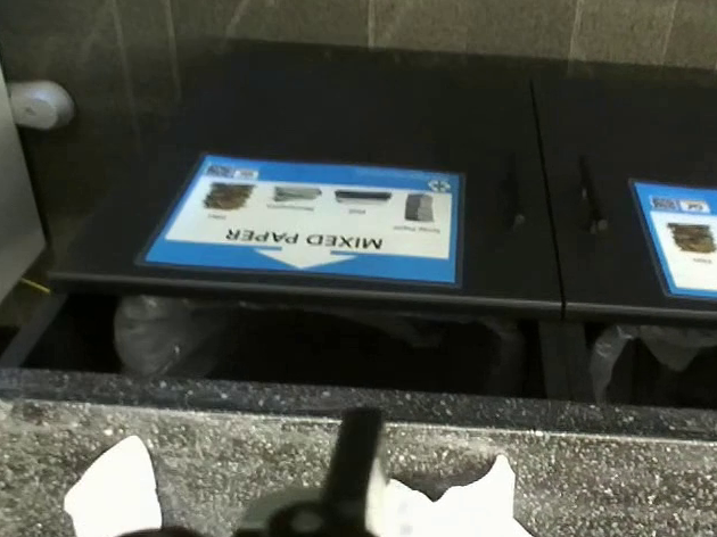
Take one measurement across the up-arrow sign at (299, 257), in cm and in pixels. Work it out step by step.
Real size ≈ 7.6 cm
Endpoints: (269, 257), (353, 257)
Apparent size = 353 - 269 = 84 px
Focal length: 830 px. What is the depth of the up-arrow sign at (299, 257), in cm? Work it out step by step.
Depth = focal length × real size / apparent size = 830 × 7.6 / 84 = 75.1 cm
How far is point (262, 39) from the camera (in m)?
1.266
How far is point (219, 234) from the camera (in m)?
0.782
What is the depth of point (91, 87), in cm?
133.6
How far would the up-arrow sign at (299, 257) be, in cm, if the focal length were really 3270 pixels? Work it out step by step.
Depth = focal length × real size / apparent size = 3270 × 7.6 / 84 = 295.9 cm
